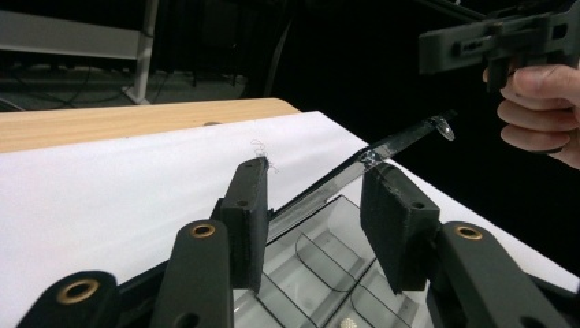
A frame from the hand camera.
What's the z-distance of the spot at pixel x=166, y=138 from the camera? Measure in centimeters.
The depth is 33 cm.
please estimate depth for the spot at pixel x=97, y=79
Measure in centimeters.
Roughly 169 cm.
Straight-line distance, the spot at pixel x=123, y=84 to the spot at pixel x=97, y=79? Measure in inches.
I'd say 5 in.
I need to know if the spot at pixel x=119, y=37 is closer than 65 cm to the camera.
nope
